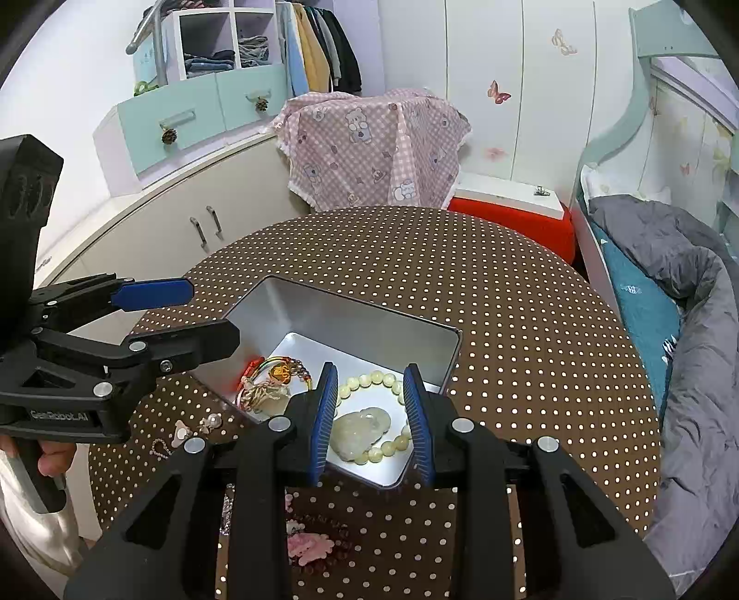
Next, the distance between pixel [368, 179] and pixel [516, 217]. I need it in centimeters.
Close to 70.7 centimeters.

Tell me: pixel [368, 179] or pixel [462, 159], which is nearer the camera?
Pixel [368, 179] is the nearer one.

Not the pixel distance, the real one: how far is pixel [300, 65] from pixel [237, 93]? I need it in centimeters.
Close to 32.0 centimeters.

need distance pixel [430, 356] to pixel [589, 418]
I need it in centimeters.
About 14.2 centimeters.

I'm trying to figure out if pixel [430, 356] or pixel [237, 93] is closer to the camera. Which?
Pixel [430, 356], by the look of it.

